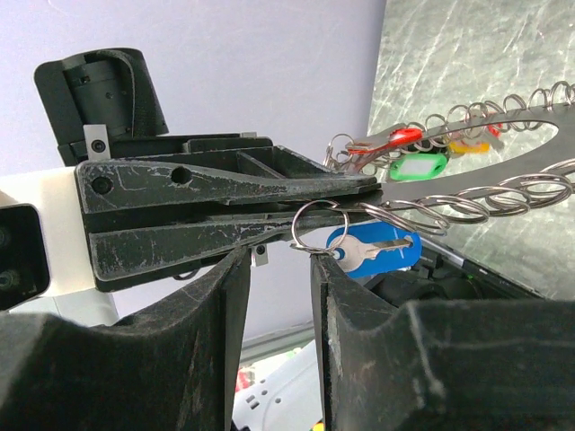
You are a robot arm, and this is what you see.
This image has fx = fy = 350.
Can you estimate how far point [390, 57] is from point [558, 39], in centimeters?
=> 24.1 centimeters
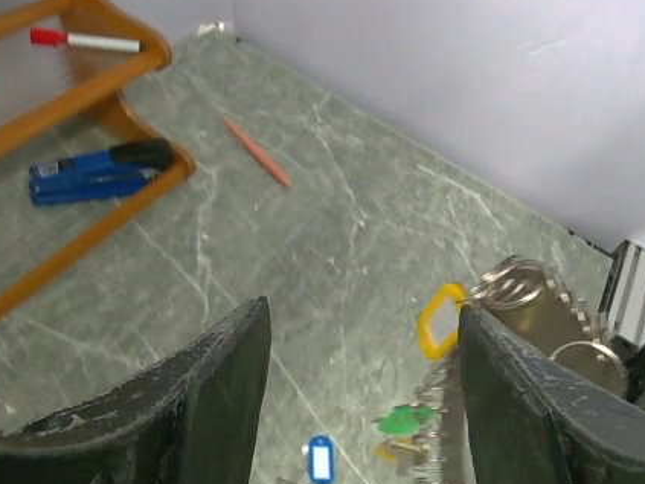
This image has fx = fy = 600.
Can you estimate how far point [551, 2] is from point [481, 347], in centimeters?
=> 72.4 centimeters
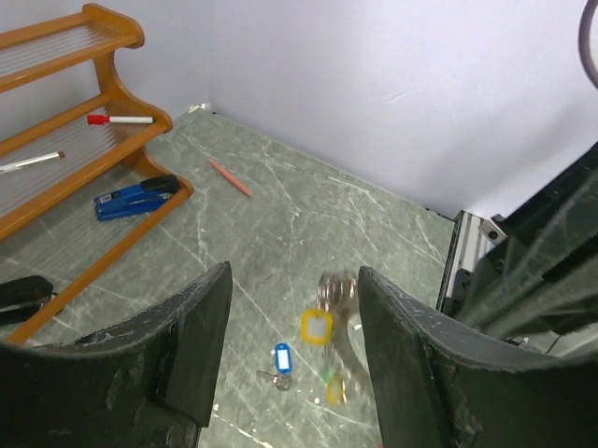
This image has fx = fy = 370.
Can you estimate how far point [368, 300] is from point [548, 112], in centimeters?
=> 74.0 centimeters
